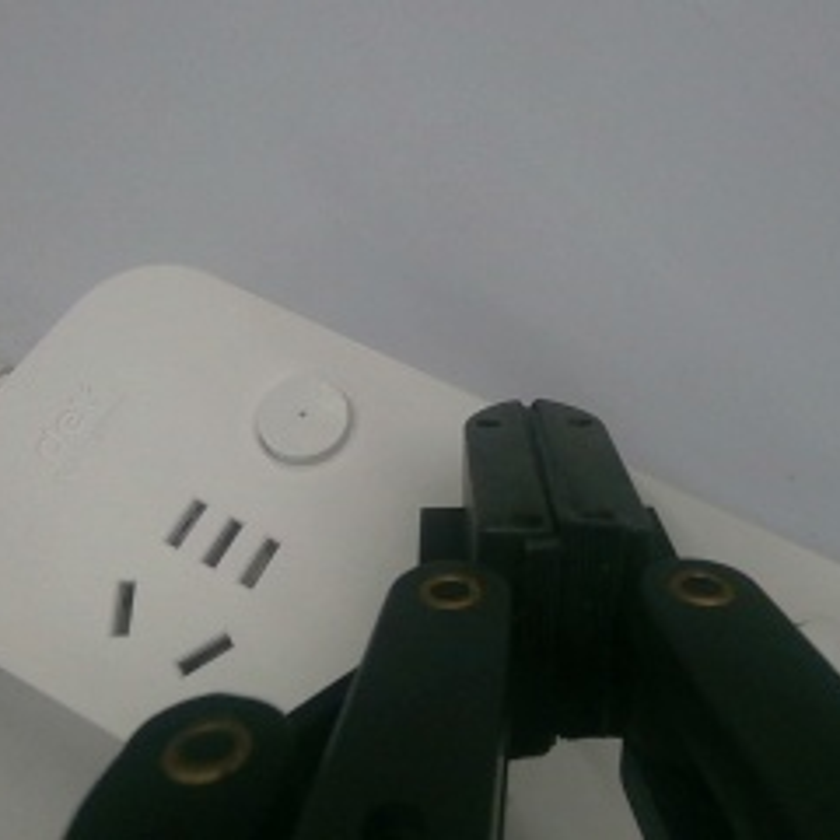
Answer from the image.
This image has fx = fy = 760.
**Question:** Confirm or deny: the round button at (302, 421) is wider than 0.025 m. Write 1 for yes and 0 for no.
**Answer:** 0

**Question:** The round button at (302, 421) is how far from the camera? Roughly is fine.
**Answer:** 12 cm, roughly.

